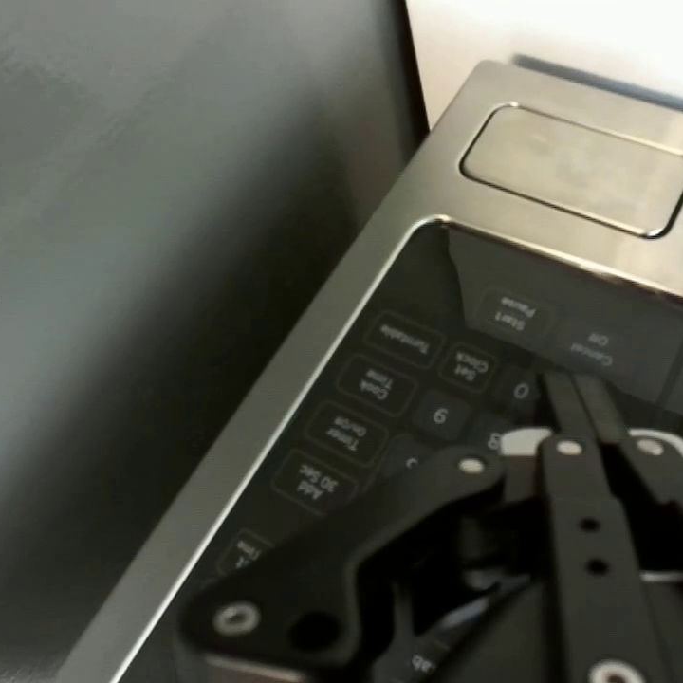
Q1. How much distance separates the camera from the large metal button at (577, 170)? A rough figure will do.
A1. 0.20 m.

Q2. Length of the large metal button at (577, 170)? A rough figure will do.
A2. 0.06 m.

